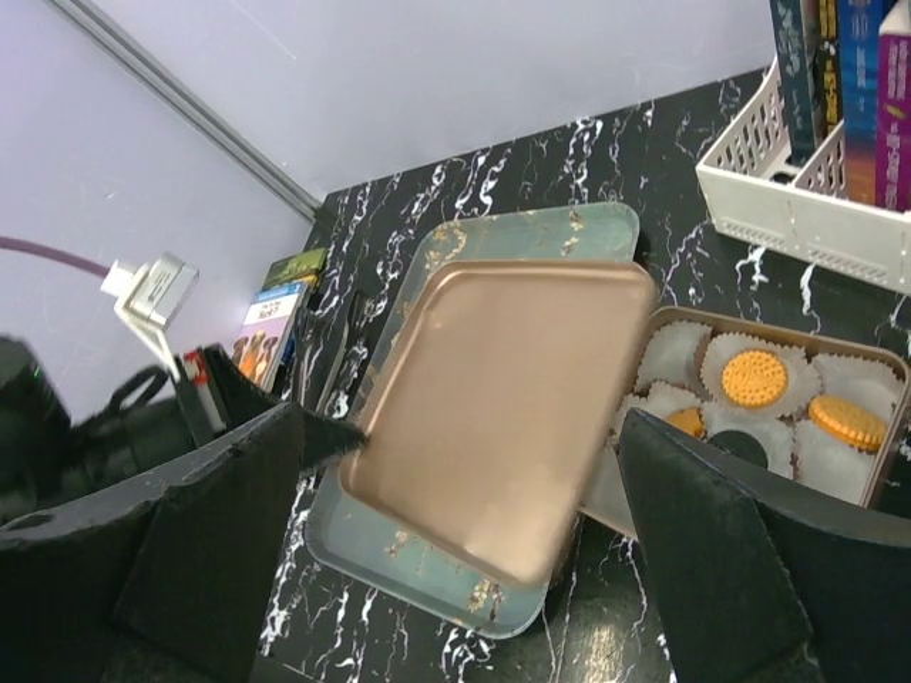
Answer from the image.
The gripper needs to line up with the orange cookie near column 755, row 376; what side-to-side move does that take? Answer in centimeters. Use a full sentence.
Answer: Seen from the wrist camera, the orange cookie near column 755, row 376 is offset from the fingertips by 23.4 cm right.
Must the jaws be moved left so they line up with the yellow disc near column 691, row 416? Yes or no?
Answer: no
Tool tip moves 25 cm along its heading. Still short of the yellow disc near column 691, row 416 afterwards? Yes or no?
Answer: no
